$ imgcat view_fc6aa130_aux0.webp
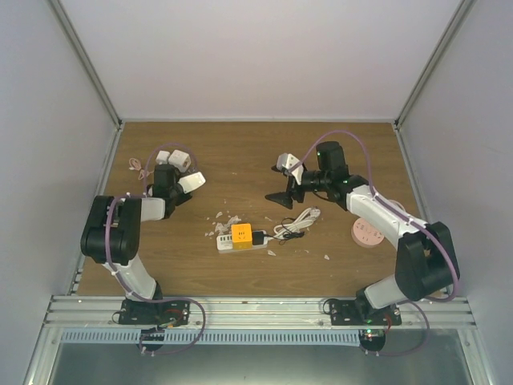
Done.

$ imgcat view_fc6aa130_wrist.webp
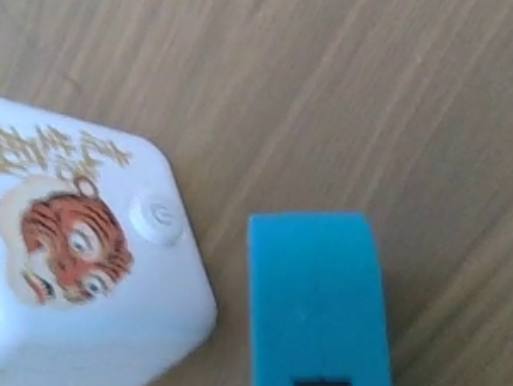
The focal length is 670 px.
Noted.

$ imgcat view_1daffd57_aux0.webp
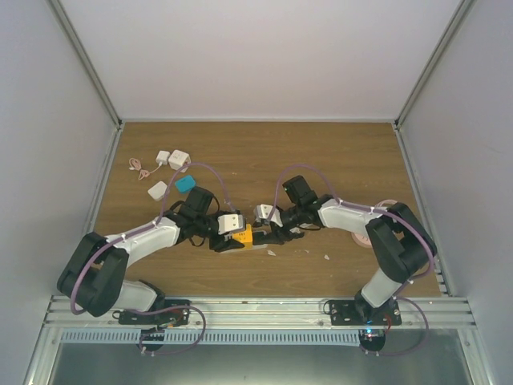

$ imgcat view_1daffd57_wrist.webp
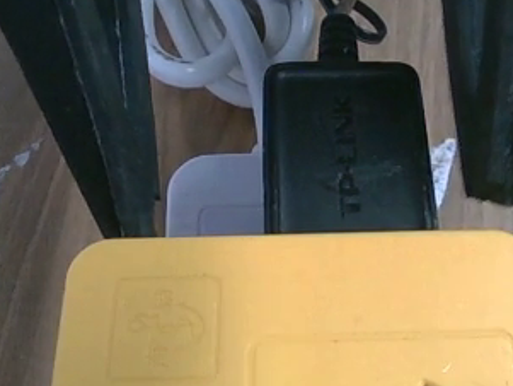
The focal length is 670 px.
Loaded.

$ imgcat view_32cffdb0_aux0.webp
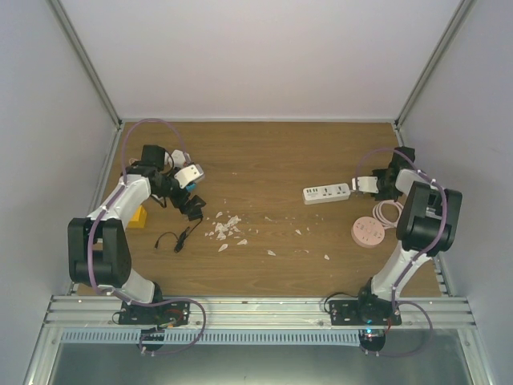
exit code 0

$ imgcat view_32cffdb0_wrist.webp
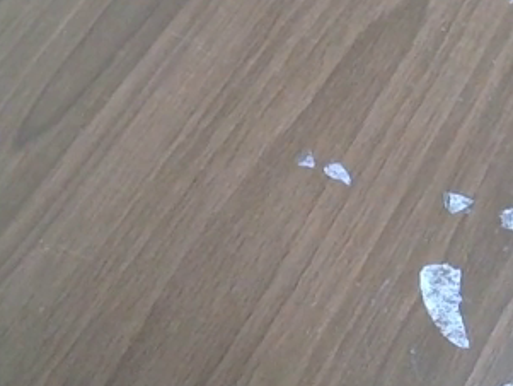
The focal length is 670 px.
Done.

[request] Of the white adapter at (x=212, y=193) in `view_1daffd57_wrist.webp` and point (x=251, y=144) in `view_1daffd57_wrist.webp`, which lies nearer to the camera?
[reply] I'd say the white adapter at (x=212, y=193) in `view_1daffd57_wrist.webp`.
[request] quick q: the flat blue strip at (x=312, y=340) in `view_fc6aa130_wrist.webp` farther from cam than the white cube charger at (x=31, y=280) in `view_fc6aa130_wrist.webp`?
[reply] no
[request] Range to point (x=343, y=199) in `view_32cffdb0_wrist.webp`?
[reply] It's about 211 mm away.
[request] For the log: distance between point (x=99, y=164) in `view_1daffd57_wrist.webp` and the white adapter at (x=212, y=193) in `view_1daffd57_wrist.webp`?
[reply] 63 mm or so.
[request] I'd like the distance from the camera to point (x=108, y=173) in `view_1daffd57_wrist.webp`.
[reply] Approximately 93 mm.
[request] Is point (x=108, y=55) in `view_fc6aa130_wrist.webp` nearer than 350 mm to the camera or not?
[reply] yes
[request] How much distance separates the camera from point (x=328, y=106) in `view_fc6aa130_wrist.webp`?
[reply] 142 mm from the camera.
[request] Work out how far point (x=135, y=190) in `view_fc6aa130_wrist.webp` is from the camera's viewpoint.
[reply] I'd estimate 156 mm.
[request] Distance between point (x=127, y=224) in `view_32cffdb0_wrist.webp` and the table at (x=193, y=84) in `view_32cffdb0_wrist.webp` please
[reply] Looks like 51 mm.
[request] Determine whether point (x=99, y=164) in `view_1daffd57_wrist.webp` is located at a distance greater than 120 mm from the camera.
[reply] no
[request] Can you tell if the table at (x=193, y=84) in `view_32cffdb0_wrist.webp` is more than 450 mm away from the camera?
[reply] no
